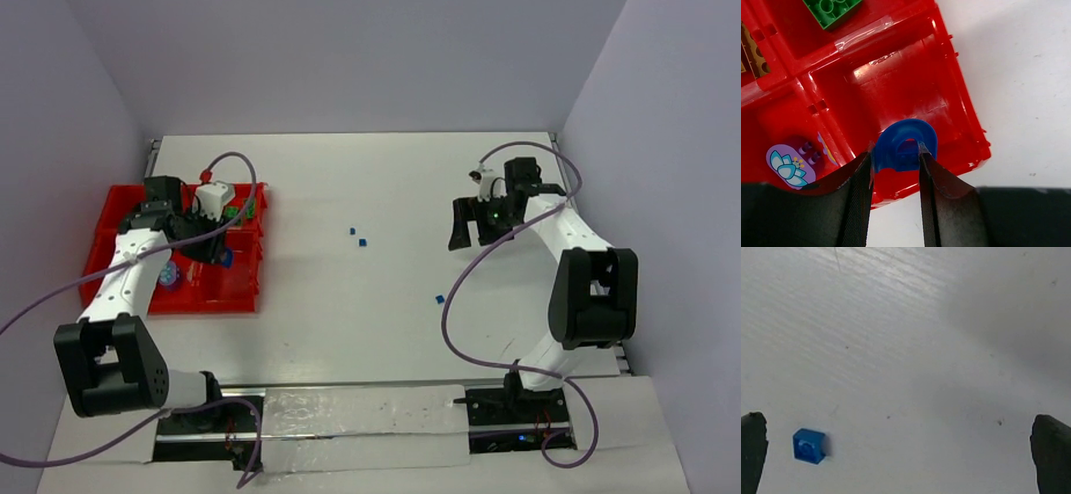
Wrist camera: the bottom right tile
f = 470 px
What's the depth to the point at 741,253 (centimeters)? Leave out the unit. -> 24.0
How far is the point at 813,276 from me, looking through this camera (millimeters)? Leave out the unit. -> 230
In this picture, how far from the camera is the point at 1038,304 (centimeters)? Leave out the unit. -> 19.4
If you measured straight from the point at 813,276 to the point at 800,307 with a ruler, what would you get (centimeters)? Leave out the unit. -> 1.9
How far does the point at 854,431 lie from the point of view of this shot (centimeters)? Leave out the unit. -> 25.5
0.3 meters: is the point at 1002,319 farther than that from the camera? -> no
